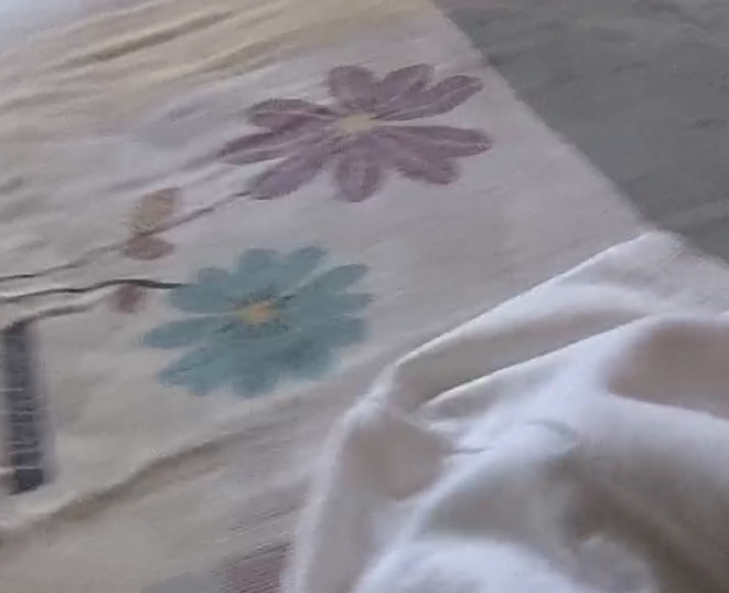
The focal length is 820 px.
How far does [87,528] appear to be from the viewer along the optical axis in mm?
209

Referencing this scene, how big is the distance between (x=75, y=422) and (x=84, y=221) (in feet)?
0.326

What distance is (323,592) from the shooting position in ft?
0.549

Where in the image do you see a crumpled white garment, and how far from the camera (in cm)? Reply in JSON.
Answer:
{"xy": [689, 510], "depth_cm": 13.4}

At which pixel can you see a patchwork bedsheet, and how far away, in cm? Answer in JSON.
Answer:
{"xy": [302, 177], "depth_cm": 31.2}

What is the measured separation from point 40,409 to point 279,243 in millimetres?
98

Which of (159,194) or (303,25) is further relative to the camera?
(303,25)

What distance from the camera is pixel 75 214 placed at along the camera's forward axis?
0.312 metres

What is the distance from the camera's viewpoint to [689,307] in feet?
0.805

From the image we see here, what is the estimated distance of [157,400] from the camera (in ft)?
0.788

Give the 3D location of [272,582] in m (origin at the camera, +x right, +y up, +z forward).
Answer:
(-0.023, -0.069, 0.194)

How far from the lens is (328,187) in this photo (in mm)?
306

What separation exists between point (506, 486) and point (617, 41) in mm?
285

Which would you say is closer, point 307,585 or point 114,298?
point 307,585

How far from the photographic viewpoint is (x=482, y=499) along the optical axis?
157mm

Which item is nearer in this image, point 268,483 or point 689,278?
point 268,483

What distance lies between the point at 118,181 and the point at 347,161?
9.2 cm

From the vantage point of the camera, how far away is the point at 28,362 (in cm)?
25.6

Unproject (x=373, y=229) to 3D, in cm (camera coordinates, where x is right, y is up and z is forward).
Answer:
(0.3, 2.3, 28.6)
